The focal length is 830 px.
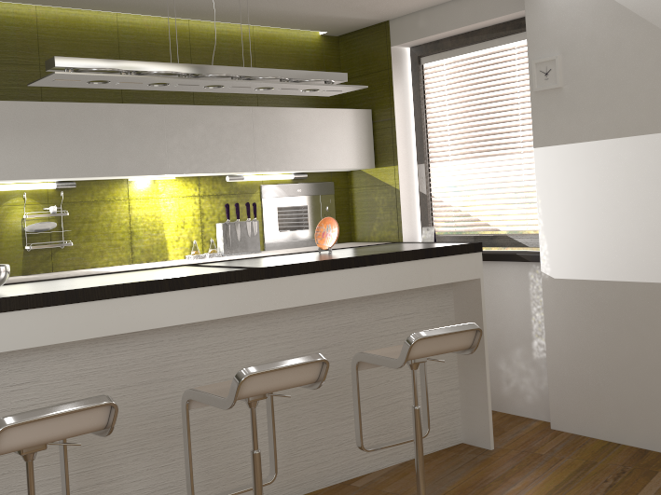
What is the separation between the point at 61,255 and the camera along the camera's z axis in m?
4.92

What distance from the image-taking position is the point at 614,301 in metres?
4.55

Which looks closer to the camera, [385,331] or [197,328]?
[197,328]

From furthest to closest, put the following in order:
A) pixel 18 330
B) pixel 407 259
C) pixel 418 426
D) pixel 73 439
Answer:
pixel 407 259
pixel 418 426
pixel 73 439
pixel 18 330

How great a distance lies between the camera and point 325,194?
618 cm

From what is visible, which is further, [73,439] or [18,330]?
[73,439]

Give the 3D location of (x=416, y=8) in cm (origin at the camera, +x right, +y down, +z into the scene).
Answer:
(58, -161, 553)

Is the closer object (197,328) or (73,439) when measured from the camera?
(73,439)

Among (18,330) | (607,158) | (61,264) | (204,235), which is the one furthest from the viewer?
(204,235)

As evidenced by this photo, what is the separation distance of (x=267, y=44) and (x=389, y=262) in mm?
2430

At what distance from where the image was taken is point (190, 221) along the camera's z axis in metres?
5.48

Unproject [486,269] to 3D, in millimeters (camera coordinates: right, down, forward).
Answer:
(995, 141, 5368)

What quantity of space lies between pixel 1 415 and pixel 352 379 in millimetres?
1472

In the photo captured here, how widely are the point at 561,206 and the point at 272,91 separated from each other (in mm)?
1792

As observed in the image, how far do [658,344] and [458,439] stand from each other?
1.19 meters

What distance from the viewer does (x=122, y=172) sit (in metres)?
4.81

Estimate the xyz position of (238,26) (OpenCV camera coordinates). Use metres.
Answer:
(-0.65, -1.55, 5.70)

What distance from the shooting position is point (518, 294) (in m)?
5.18

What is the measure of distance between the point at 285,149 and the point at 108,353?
249 centimetres

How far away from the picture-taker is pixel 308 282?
3813 millimetres

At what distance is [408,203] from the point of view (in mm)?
5973

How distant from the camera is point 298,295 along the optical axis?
3780 millimetres

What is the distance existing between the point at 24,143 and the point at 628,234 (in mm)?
3289
